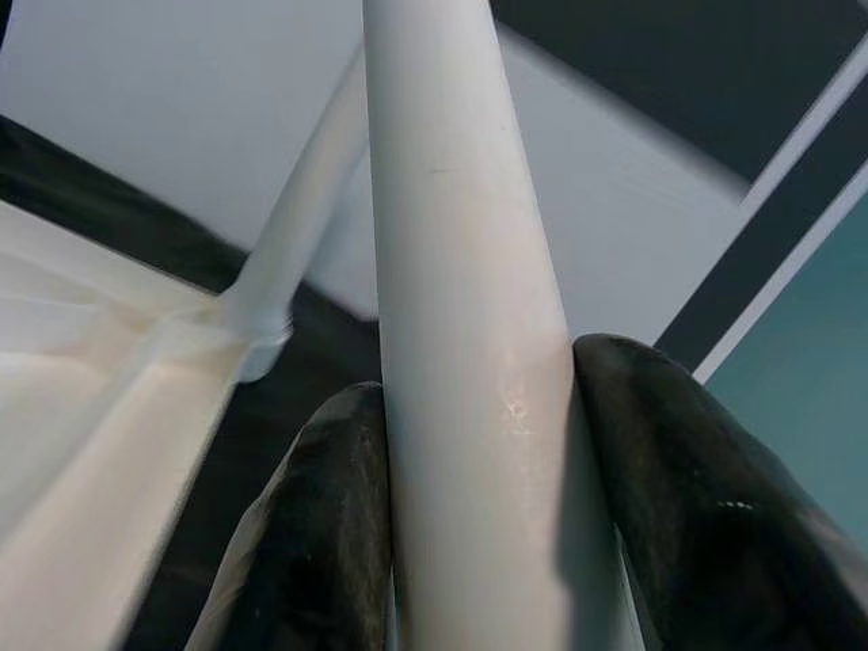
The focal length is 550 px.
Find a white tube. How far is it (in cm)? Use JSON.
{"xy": [507, 566], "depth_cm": 6.9}
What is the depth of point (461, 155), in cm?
10.3
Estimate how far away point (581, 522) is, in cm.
7.3
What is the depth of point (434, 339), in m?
0.086
